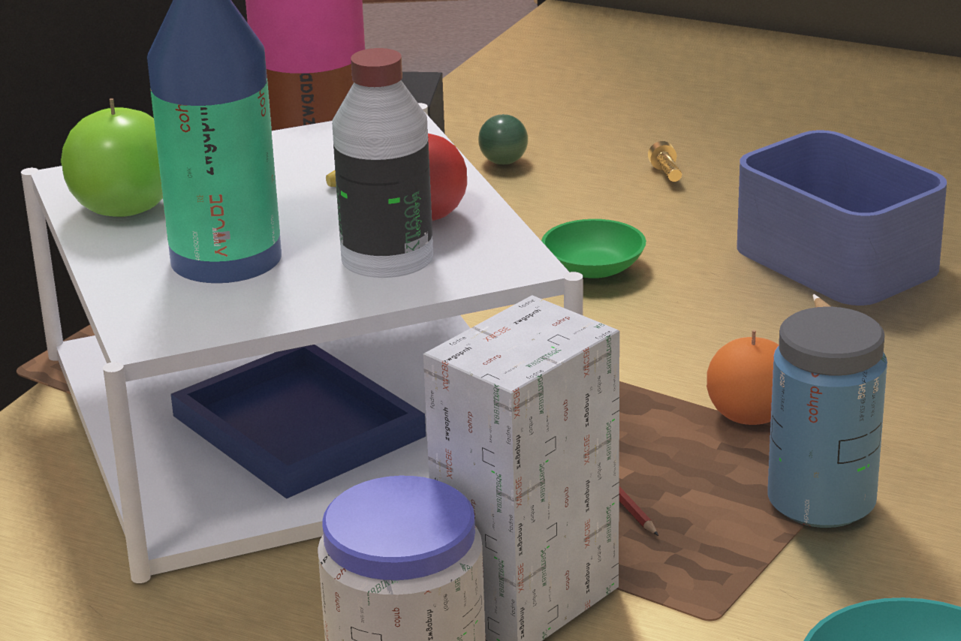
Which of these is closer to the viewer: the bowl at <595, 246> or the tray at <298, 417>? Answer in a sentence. Of the bowl at <595, 246> and the tray at <298, 417>, nearest the camera position is the tray.
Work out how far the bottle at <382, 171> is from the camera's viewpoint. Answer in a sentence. Along the camera's viewing axis, the bottle at <382, 171> is 1.22 meters out.
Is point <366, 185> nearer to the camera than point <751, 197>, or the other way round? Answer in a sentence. Weighing point <751, 197> against point <366, 185> for camera distance, the nearer is point <366, 185>.
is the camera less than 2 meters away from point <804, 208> yes
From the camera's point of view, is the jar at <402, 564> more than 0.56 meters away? yes
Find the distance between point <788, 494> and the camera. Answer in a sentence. Point <788, 494> lies at roughly 1.26 meters from the camera.
